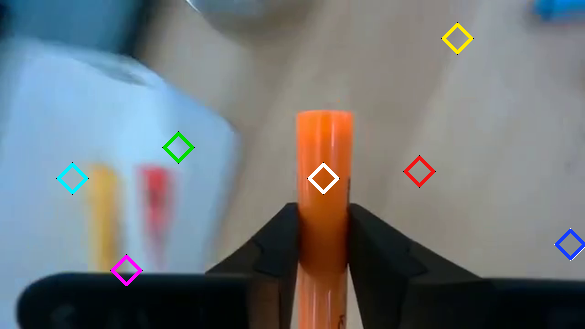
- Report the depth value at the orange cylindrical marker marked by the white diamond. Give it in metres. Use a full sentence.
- The distance from the camera to the orange cylindrical marker marked by the white diamond is 0.091 meters.
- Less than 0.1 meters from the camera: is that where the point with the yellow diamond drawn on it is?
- no
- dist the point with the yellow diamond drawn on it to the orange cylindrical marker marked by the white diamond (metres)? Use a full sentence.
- From the point with the yellow diamond drawn on it to the orange cylindrical marker marked by the white diamond it is 0.148 meters.
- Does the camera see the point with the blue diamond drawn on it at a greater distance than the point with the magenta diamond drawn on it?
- no
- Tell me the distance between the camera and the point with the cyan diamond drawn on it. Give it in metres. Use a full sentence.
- Along the camera's viewing axis, the point with the cyan diamond drawn on it is 0.225 meters out.
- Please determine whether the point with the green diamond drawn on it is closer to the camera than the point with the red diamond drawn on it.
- no
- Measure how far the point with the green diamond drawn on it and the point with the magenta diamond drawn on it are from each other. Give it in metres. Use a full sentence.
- The direct distance between the point with the green diamond drawn on it and the point with the magenta diamond drawn on it works out to 0.107 meters.
